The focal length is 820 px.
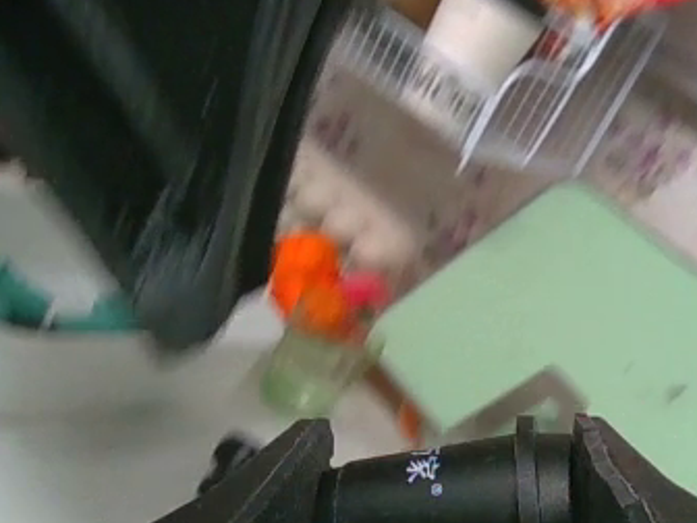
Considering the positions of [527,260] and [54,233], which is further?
[527,260]

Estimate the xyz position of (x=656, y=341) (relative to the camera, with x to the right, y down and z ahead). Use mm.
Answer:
(226, 58, 574)

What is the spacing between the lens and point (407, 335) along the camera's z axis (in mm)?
662

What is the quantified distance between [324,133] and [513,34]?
0.36 metres

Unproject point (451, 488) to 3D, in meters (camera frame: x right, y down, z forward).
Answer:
(0.016, 0.036, 0.125)

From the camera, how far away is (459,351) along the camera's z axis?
2.077 feet

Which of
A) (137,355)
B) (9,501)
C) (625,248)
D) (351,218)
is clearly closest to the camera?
(9,501)

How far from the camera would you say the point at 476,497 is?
12.3cm

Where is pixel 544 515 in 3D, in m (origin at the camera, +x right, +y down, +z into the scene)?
(0.029, 0.038, 0.117)

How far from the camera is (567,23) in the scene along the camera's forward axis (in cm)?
64.3

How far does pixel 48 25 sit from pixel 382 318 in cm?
54.1

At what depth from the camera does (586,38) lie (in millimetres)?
634

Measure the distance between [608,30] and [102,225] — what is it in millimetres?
557

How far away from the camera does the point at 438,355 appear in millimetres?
638

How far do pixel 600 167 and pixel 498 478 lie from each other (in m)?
0.69

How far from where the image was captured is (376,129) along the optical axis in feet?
3.02

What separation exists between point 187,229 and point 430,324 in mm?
511

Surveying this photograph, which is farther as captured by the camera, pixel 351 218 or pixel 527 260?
pixel 351 218

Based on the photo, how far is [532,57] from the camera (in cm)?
63.5

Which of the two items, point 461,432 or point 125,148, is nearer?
point 125,148

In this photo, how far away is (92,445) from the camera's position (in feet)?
1.55

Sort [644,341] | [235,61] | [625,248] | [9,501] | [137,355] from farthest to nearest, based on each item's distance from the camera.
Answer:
[625,248]
[644,341]
[137,355]
[9,501]
[235,61]

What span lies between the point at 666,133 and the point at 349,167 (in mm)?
357
